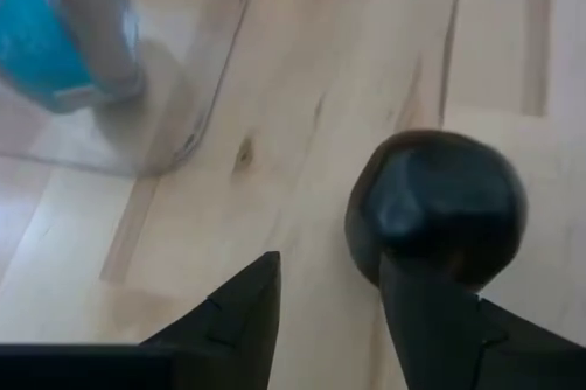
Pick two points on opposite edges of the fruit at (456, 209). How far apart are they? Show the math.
Actual span ≈ 5.5 cm
Endpoints: (348, 204), (526, 213)
Apparent span = √((526 − 348)² + (213 − 204)²) = 178 px
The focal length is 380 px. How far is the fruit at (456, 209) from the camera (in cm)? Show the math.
Distance from the camera = focal length × actual span ÷ apparent span = 380 × 5.5 ÷ 178 = 11.7 cm
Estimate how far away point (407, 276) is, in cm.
8.7
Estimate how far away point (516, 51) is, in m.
0.18
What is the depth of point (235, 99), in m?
0.18
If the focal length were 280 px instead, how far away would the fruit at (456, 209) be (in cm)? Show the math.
Distance from the camera = focal length × actual span ÷ apparent span = 280 × 5.5 ÷ 178 = 8.7 cm
